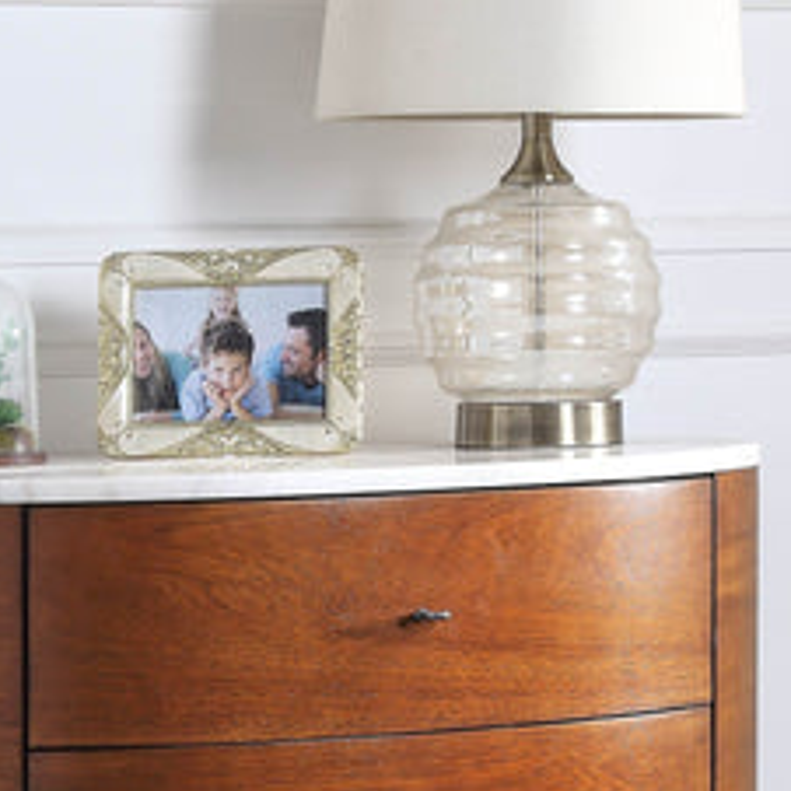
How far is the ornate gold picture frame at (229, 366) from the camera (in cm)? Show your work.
Endpoints: (97, 353), (363, 353)
Actual size ≈ 23.4 cm
Size in the image = 363 - 97 = 266 px
Focal length ≈ 3150 px
Distance = focal length · actual size / size in the image = 3150 · 23.4 / 266 = 277.1 cm
